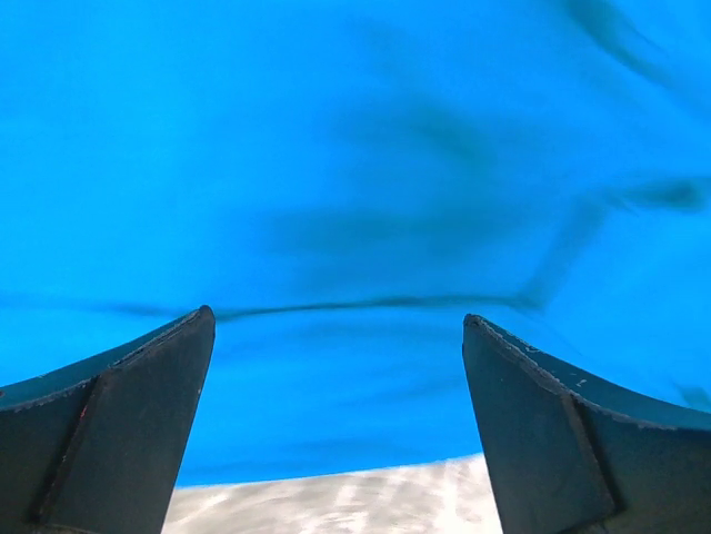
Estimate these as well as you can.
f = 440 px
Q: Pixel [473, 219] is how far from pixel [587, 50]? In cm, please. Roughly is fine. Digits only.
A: 10
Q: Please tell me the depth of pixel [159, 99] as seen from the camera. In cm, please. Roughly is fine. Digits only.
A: 19
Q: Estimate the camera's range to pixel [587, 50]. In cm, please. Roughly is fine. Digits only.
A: 21
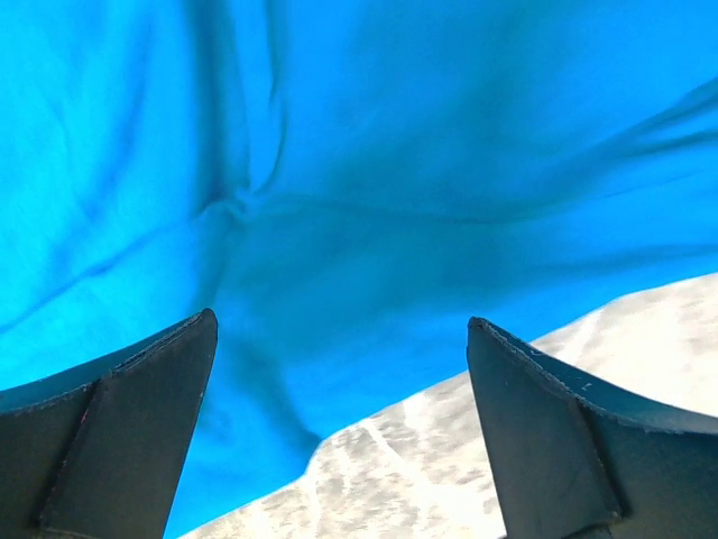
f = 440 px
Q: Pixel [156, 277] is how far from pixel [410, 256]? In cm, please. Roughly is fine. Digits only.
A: 10
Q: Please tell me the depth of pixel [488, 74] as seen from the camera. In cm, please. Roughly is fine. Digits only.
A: 16
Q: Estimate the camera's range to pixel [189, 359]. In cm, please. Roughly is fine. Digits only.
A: 13
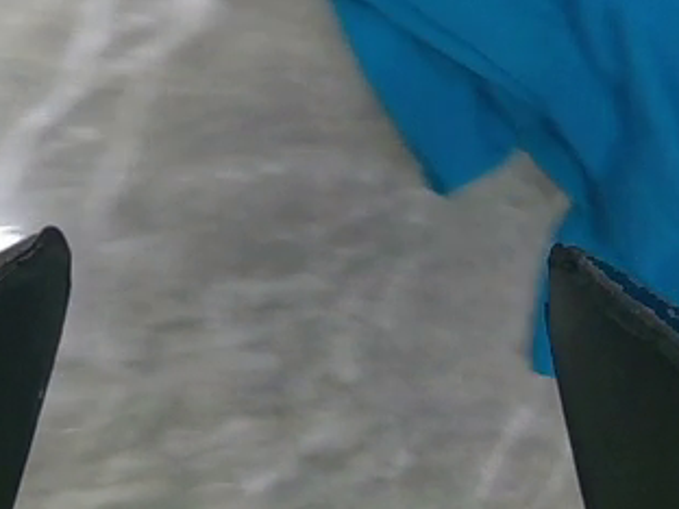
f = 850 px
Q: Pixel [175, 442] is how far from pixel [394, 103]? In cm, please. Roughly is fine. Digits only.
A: 14
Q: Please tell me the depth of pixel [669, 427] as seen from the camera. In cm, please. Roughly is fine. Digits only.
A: 10
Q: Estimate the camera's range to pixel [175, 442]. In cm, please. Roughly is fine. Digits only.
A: 30
